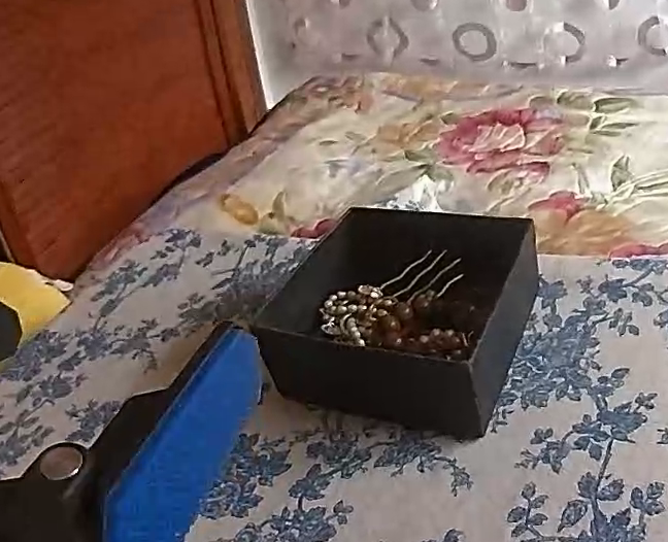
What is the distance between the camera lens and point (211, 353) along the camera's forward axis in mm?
112

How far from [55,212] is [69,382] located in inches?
29.33

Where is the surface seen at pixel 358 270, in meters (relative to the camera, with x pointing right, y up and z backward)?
(0.016, 0.000, -0.431)

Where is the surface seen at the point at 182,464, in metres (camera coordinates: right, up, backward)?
(-0.025, -0.031, -0.097)

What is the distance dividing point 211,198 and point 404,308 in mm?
801

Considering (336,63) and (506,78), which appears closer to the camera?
(506,78)

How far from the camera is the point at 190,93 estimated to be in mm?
1398

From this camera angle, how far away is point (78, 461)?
0.084 metres

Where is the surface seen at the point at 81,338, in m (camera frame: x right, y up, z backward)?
(-0.200, -0.058, -0.471)

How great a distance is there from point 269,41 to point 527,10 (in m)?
1.044

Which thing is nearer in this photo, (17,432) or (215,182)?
(17,432)

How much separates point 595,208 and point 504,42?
1.334 meters

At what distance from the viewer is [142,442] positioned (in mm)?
90

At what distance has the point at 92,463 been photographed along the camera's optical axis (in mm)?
85

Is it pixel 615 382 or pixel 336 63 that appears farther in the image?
pixel 336 63

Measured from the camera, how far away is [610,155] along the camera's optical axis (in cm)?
109.6

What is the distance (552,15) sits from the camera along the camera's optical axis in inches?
75.98

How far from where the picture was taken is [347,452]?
330 mm

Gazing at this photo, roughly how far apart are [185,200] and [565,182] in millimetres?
674

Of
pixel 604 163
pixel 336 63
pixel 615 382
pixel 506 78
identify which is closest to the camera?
pixel 615 382

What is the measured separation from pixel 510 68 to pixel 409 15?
16.41 inches

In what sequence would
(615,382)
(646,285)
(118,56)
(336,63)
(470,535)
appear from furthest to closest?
1. (336,63)
2. (118,56)
3. (646,285)
4. (615,382)
5. (470,535)

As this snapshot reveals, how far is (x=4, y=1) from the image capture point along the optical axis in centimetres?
90.5
